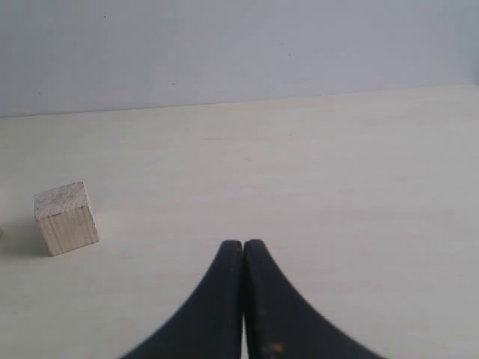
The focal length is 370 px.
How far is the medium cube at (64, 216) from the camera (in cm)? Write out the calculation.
True span ≈ 6.9 cm
Endpoints: (55, 187), (74, 249)
Span in pixels = √((74 - 55)² + (249 - 187)²) = 65 px
Distance from the camera = focal length × true span / span in pixels = 370 × 6.9 / 65 = 39.3 cm
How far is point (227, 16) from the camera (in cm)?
61.7
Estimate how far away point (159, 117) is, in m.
0.660
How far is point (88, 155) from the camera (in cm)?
56.0
